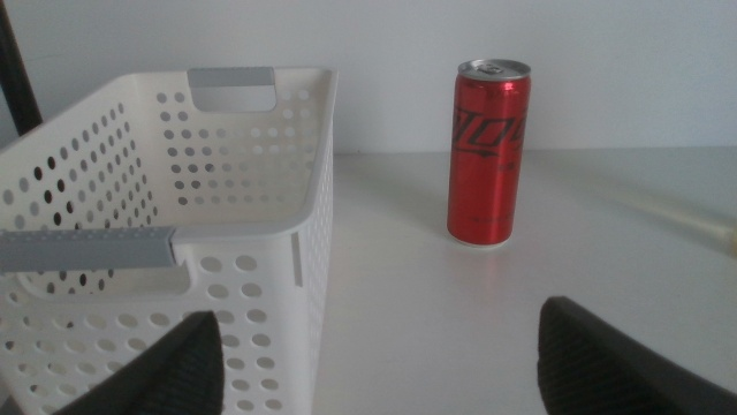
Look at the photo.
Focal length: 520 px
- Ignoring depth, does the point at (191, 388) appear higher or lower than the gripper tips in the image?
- The point at (191, 388) is lower in the image.
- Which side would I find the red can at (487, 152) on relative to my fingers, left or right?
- My answer: right.
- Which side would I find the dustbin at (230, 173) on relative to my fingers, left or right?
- My answer: left.
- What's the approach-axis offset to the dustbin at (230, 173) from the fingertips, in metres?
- 0.363 m along the approach axis.
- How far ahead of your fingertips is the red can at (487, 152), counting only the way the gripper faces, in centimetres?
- Approx. 29.0 cm.
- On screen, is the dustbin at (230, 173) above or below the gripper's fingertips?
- The dustbin at (230, 173) appears above the gripper's fingertips in the photo.
